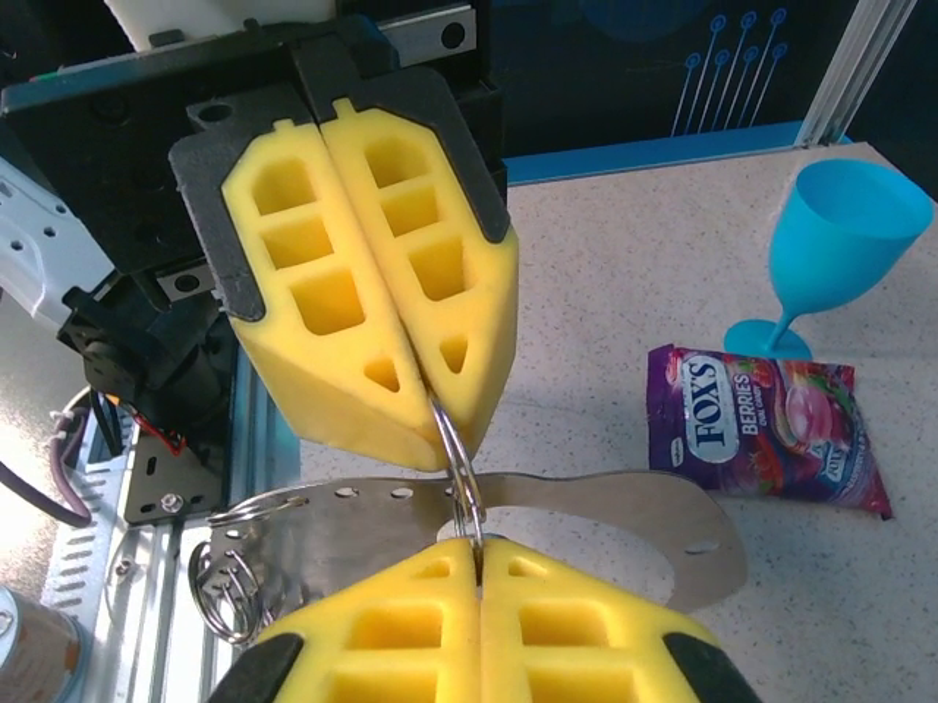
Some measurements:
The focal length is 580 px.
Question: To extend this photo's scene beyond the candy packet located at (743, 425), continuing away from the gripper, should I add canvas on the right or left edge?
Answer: Right

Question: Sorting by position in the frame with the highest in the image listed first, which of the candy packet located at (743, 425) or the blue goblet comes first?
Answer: The blue goblet

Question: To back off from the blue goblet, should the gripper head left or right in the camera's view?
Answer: Left

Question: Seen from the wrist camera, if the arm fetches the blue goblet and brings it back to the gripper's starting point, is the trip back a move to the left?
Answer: Yes

